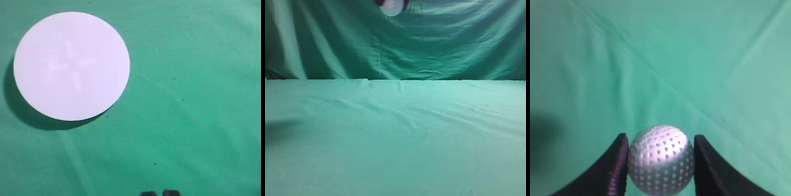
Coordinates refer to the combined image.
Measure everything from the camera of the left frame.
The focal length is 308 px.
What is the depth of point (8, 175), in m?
0.320
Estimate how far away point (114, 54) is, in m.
0.328
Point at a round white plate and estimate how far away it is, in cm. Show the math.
Pixel: (72, 66)
Edges: (13, 66), (129, 66)
Size in the image = 129 - 13 = 116 px
Real size: about 12.0 cm
Distance from the camera = focal length * real size / size in the image = 308 * 12.0 / 116 = 31.9 cm
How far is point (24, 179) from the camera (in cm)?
31.8
